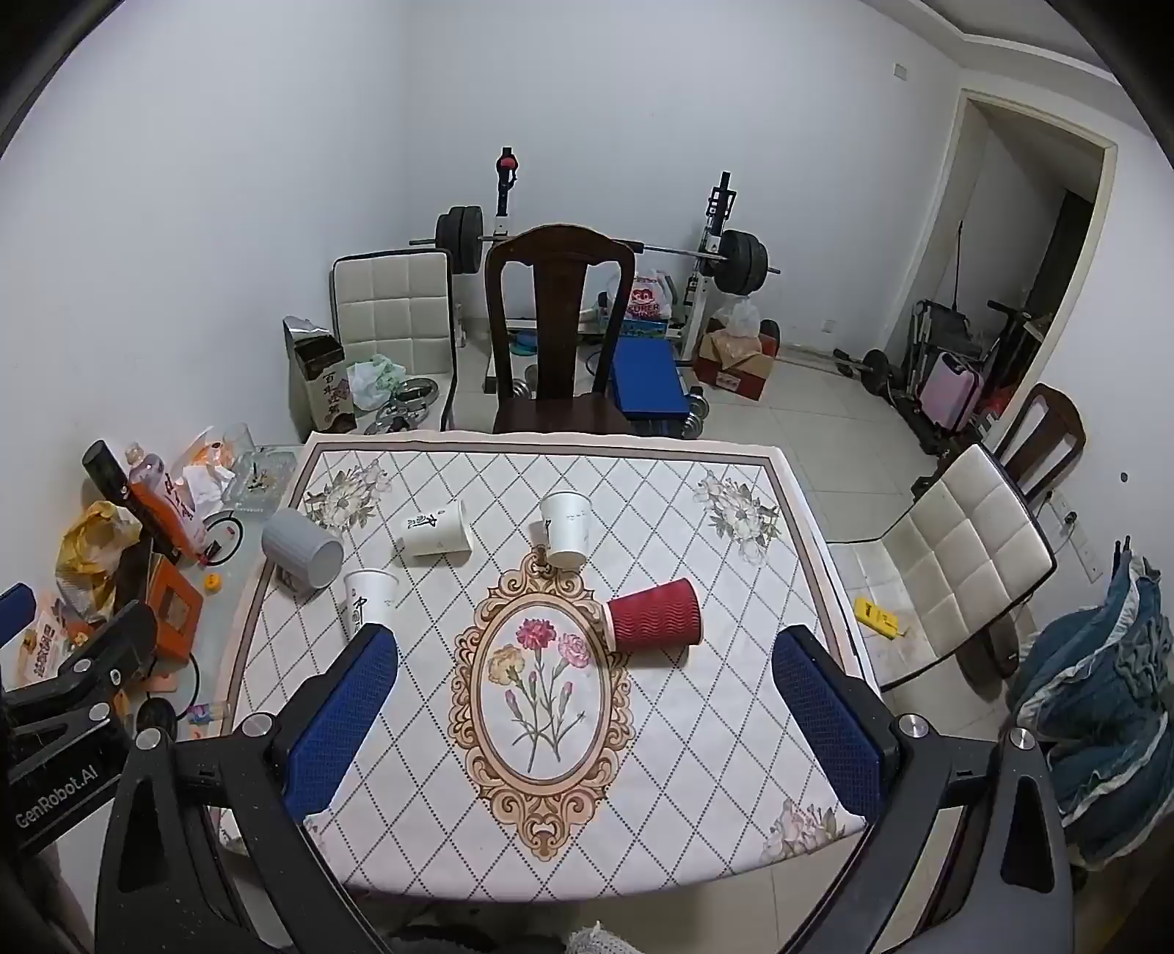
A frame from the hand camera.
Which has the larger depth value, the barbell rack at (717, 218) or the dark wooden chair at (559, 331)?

From the camera's viewpoint, the farther of the barbell rack at (717, 218) and the dark wooden chair at (559, 331) is the barbell rack.

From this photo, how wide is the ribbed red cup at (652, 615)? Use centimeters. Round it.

The estimated width of the ribbed red cup at (652, 615) is 10 centimeters.

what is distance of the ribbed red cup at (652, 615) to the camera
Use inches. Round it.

The ribbed red cup at (652, 615) is at a depth of 20 inches.

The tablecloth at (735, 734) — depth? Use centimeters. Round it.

From the lens, the tablecloth at (735, 734) is about 47 centimeters away.

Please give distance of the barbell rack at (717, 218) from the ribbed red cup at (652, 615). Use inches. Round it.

The barbell rack at (717, 218) and the ribbed red cup at (652, 615) sit about 78 inches from each other.

